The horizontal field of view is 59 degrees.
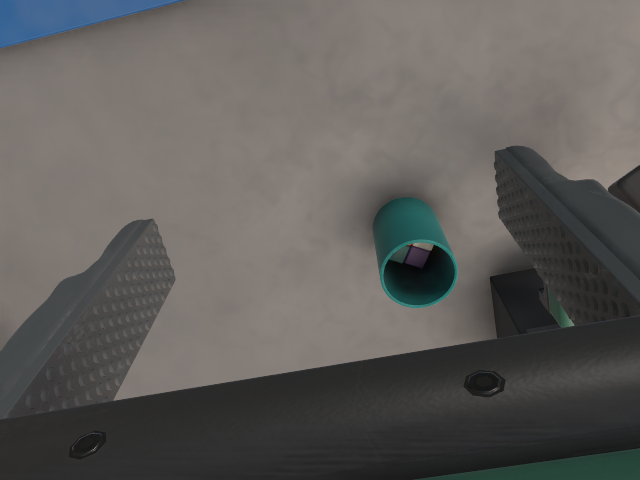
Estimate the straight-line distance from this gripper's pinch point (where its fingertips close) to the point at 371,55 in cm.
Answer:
35.4

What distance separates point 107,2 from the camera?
0.468 meters

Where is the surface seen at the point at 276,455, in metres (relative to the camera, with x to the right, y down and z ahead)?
(-0.005, 0.024, 0.064)

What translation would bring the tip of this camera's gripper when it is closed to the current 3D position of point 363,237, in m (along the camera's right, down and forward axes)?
(0.042, 0.005, 0.389)

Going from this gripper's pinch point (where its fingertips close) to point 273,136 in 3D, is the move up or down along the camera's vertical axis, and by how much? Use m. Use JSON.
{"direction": "up", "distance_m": 0.091}

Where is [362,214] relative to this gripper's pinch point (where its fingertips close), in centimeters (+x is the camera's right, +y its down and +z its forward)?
(4.1, -1.8, 37.9)

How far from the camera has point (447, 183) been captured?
0.549m

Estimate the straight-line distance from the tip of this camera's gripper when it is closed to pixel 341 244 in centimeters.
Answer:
39.4

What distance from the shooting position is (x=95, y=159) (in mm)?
546

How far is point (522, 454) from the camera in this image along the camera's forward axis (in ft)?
0.189

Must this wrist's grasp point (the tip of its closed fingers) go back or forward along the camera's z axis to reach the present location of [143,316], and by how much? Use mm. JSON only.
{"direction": "back", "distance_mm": 22}

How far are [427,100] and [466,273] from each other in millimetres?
187

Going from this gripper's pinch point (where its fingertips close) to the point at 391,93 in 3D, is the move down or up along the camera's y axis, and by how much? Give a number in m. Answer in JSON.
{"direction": "up", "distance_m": 0.127}

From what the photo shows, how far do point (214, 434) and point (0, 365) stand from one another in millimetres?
72

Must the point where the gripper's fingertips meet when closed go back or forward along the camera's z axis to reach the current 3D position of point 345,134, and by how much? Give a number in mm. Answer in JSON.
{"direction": "forward", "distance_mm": 345}

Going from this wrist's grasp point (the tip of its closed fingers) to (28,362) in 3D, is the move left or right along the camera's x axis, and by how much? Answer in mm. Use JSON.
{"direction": "left", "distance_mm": 62}

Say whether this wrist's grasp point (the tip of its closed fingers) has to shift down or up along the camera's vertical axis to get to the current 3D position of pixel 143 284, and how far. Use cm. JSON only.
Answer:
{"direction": "down", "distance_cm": 2.0}

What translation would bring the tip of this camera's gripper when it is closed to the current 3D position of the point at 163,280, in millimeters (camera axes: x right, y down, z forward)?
(-53, 20, -2)

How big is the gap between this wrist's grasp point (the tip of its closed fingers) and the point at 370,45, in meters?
0.355

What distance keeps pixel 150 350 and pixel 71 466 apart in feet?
1.969
